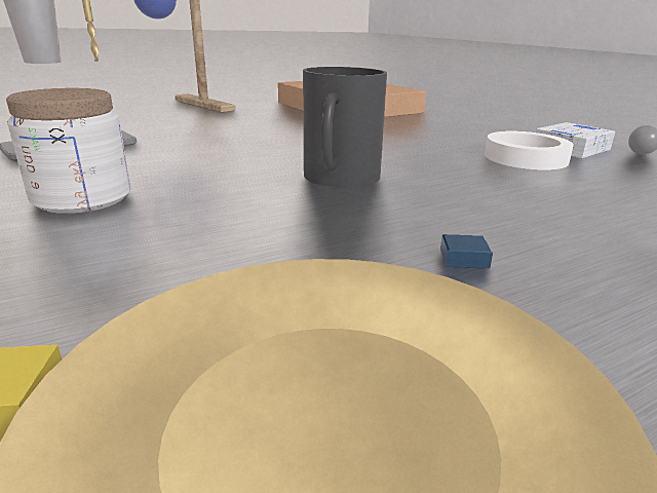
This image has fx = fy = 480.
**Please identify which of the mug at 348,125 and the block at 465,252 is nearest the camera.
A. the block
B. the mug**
A

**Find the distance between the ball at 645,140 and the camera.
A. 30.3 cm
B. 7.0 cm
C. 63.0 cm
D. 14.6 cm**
C

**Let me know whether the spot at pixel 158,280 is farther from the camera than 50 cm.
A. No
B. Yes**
A

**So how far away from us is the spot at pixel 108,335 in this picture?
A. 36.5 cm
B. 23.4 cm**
B

